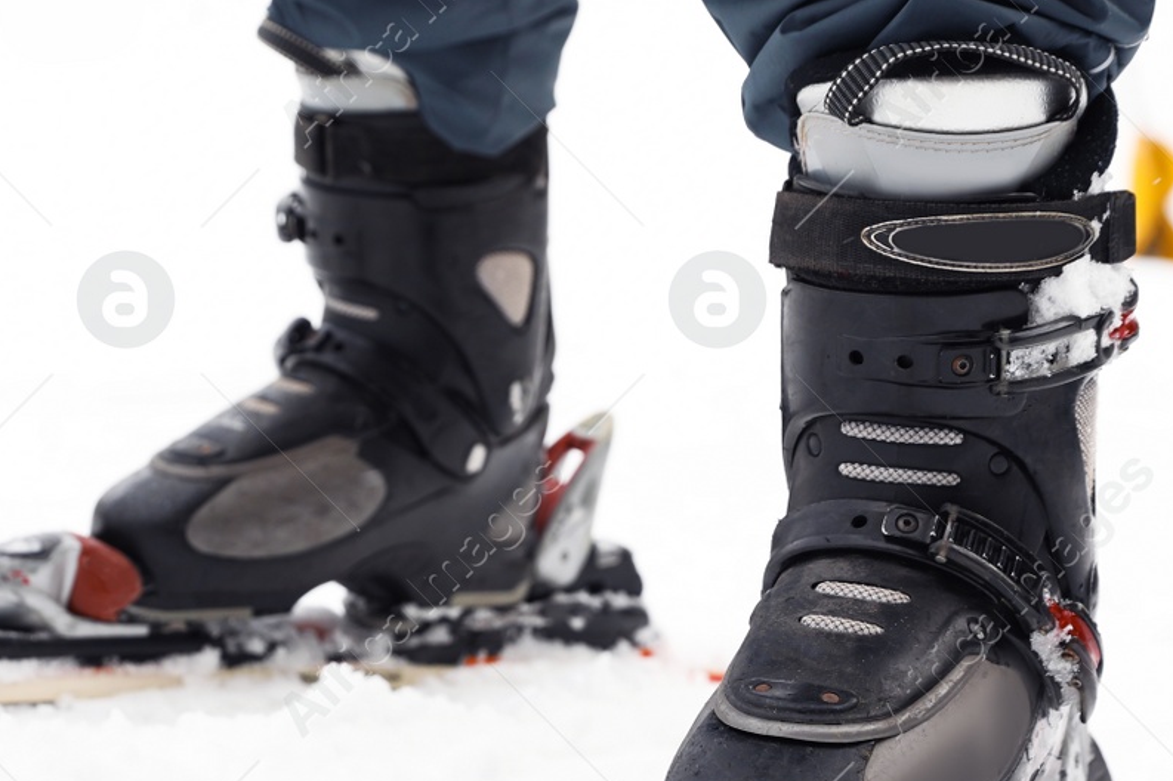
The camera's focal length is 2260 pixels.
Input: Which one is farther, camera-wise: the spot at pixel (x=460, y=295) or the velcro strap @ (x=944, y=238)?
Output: The spot at pixel (x=460, y=295)
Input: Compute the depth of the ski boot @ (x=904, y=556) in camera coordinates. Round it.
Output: 0.84m
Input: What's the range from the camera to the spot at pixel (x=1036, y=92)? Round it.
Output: 0.82m
